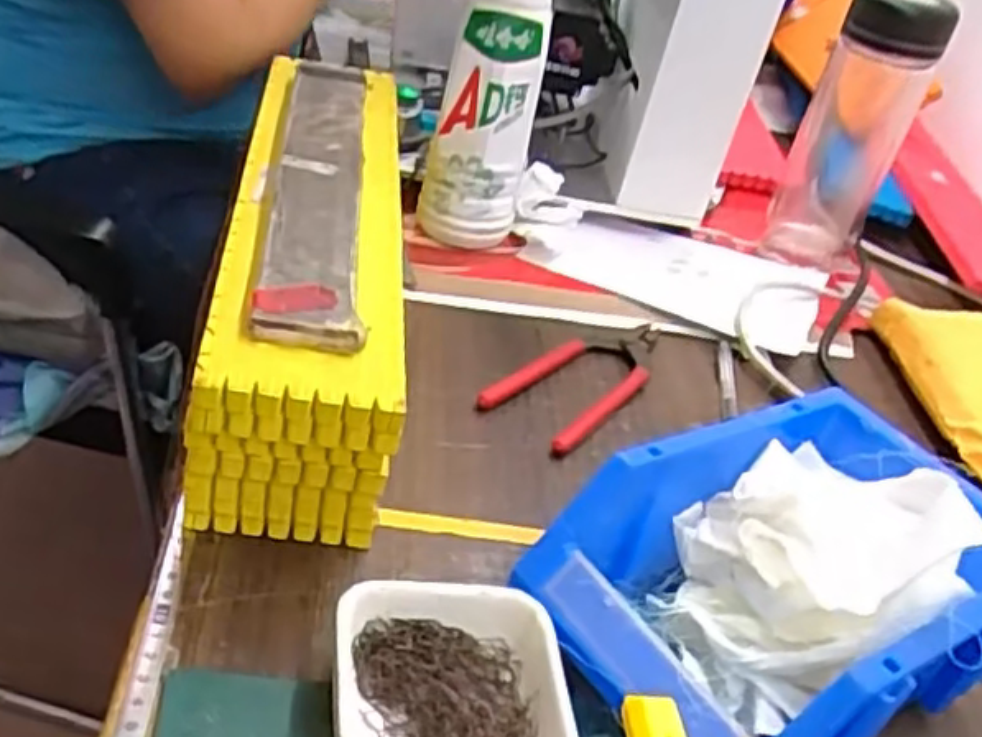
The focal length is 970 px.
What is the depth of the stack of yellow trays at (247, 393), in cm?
52.2
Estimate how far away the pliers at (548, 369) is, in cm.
55.5
